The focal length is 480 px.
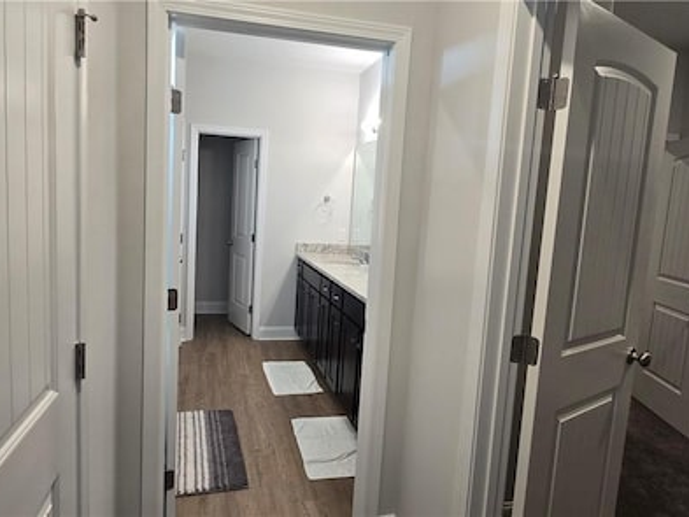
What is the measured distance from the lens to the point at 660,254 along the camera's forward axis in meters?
3.45

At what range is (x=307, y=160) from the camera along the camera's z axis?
15.5 ft

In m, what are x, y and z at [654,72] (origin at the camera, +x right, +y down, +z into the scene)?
(0.97, -0.59, 1.58)

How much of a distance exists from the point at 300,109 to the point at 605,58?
3.58 metres

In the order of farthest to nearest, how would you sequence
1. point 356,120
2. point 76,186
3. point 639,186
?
point 356,120, point 639,186, point 76,186

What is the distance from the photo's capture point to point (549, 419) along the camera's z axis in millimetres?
1444

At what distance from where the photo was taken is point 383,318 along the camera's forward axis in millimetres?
1896

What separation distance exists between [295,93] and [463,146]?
338 centimetres

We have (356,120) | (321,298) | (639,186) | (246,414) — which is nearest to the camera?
(639,186)

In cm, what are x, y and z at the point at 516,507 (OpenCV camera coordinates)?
(51, 74, 147)

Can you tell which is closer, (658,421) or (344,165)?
(658,421)

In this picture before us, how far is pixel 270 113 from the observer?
4575 mm

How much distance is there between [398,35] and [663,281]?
108 inches

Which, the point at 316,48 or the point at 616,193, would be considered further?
the point at 316,48

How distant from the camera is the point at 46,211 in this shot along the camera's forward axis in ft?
2.98

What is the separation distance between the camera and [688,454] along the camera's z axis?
9.77 feet

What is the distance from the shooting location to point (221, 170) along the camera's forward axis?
5.41 meters

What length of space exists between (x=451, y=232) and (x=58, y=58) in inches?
47.6

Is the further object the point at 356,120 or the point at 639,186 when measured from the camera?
the point at 356,120

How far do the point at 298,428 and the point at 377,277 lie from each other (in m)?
1.46

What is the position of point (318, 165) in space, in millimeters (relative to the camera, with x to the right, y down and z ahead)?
(-272, -926, 4777)

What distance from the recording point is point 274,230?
187 inches

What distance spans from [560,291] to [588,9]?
0.76 m
